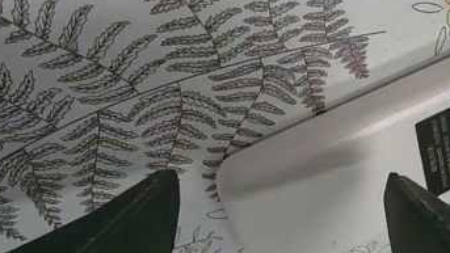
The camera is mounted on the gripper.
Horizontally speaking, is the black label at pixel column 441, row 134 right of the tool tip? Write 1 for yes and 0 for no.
1

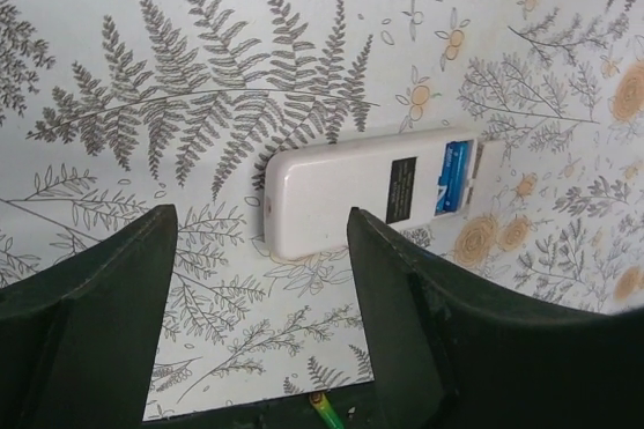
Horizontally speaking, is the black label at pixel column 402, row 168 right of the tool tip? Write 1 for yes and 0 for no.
1

